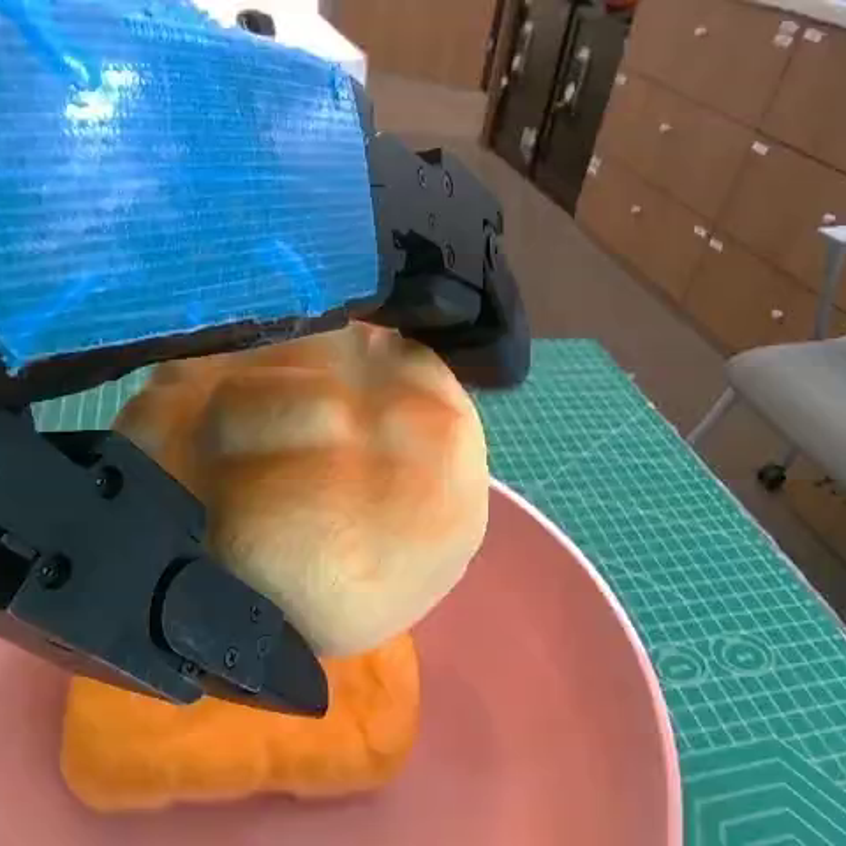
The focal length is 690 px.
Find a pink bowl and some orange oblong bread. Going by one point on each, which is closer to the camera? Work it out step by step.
Pink bowl: pixel (547, 744), depth ≈ 21.4 cm
Orange oblong bread: pixel (140, 753), depth ≈ 18.6 cm
Depths: 18.6 < 21.4
Closer to the camera: orange oblong bread
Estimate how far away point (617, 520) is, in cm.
36.4
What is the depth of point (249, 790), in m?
0.200
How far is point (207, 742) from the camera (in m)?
0.193
